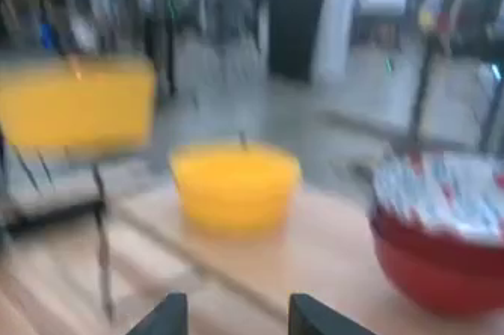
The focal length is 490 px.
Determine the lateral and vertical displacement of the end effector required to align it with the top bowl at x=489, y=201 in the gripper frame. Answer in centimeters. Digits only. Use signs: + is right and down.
20.0, 4.9
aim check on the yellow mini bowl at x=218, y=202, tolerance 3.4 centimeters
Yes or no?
no
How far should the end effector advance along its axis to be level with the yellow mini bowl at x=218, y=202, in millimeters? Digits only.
296
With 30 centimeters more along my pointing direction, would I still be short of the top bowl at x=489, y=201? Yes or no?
no
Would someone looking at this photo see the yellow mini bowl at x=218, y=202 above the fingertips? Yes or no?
yes
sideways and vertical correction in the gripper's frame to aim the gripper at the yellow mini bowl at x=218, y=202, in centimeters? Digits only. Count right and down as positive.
1.0, 7.0
